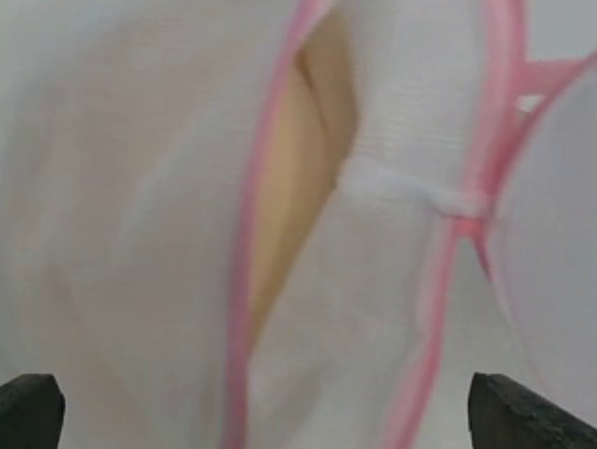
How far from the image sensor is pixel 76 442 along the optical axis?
0.286 m

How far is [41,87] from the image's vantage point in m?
0.290

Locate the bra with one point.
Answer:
(297,162)

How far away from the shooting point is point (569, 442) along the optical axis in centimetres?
10.2

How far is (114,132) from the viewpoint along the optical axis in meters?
0.280

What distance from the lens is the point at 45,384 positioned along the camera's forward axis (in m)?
0.142

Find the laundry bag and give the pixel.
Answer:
[153,278]

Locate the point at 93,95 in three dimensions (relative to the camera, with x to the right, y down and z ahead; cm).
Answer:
(-7.7, -4.8, 28.9)

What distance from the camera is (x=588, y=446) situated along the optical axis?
0.101 m

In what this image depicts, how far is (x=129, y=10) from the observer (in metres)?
0.303

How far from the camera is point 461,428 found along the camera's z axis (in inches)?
13.90

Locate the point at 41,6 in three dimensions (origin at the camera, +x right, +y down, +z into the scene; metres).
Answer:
(-0.097, -0.081, 0.291)
